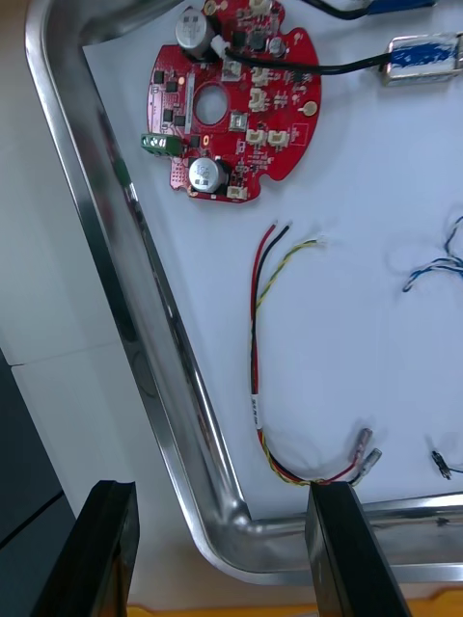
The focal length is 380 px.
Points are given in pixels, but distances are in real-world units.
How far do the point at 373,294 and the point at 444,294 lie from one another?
3.5 cm

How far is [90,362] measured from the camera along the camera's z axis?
0.253m

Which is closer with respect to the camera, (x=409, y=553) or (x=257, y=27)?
(x=257, y=27)

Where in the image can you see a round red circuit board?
[235, 97]

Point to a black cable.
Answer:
(327, 68)

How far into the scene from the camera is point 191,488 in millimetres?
223

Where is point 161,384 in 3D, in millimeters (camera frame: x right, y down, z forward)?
(-35, 43, 214)

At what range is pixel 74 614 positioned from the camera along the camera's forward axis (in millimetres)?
64

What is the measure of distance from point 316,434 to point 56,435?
7.28 inches

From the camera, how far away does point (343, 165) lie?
0.622 feet

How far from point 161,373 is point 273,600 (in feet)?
0.660

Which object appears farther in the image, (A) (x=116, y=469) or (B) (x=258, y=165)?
(A) (x=116, y=469)

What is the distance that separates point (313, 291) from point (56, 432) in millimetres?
208

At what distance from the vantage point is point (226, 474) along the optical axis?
0.822ft

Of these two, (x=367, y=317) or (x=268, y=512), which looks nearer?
(x=367, y=317)

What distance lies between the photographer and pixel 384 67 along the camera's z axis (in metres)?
0.170

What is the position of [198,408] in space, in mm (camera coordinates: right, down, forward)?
(-16, 63, 239)

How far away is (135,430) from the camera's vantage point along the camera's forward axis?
0.260 m

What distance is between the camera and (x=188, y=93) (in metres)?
0.191
